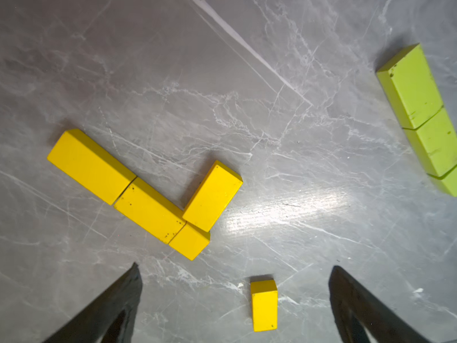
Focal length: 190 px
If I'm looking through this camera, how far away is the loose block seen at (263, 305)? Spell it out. twenty-three centimetres
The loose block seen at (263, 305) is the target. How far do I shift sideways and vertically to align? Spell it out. three centimetres to the right; fifteen centimetres down
